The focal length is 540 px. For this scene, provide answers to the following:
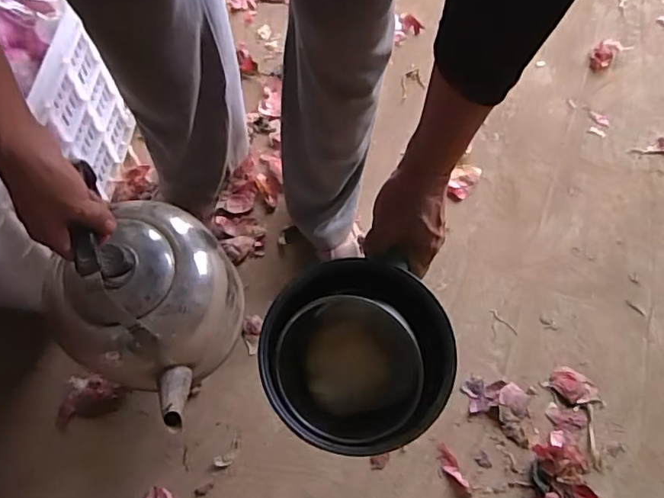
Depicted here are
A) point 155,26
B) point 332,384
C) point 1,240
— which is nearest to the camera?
point 332,384

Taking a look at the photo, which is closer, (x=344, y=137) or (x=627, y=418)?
(x=344, y=137)

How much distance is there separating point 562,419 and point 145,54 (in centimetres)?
79.1

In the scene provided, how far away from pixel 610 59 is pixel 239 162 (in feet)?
2.752

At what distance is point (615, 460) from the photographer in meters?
0.826

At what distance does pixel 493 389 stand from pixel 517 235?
30.5cm

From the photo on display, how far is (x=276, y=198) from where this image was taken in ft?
3.314

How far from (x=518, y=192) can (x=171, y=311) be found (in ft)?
2.414

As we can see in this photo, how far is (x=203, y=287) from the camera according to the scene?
63.9cm

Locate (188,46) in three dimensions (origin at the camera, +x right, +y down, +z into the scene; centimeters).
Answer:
(-18.1, -25.3, 69.6)

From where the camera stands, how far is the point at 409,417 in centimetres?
45.9

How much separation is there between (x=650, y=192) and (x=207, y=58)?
0.866 meters

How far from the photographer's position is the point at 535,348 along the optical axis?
2.979ft

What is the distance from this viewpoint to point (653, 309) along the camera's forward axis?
0.937 m

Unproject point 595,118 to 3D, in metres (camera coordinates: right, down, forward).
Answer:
(0.543, -0.266, 1.129)

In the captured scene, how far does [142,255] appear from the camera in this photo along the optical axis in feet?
1.989

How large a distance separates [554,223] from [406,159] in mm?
657

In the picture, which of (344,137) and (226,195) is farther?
(226,195)

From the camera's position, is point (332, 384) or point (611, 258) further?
point (611, 258)

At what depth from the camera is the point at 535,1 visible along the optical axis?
37.1cm

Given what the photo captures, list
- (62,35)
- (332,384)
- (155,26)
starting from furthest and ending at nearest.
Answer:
1. (62,35)
2. (155,26)
3. (332,384)

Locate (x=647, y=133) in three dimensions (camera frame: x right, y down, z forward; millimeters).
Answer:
(648, -233, 1121)

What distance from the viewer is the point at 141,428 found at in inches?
32.24
